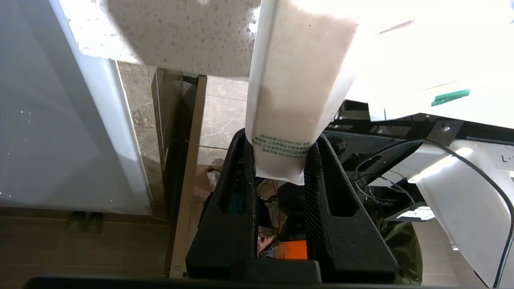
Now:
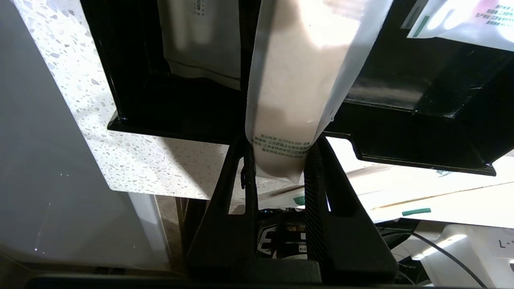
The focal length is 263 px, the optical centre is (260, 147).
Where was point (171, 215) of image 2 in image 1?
[152, 151]
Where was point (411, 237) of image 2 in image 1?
[420, 148]
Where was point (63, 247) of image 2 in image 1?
[30, 190]
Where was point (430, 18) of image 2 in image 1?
out of view
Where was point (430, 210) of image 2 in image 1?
[468, 92]
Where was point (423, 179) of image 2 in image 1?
[473, 45]
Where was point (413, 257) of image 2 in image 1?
[409, 179]
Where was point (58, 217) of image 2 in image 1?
[19, 151]
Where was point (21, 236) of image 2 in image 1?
out of view
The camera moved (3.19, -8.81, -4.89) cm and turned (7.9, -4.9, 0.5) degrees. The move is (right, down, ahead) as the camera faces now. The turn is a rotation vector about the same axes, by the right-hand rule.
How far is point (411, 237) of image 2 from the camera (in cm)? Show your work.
Match in image 1: (420, 148)
Lens distortion: small
Without the rotation = (420, 148) rotated by (-7.9, 4.9, -0.5) degrees = (455, 184)
Shift in y = 184 - 237 = -53 px
Pixels from centre = 184 - 147 = 37 px
Depth = (focal length * move down - pixels from centre * move ahead) / shift = (263 * (-8.81) - 37 * (-4.89)) / (-53) = (-2317.03 - (-180.93)) / (-53) = -2136.1 / (-53) = 40.3 cm
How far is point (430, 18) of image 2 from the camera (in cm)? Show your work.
Match in image 1: out of view, so can't triangulate
Depth by eye ≈ 11.8 cm
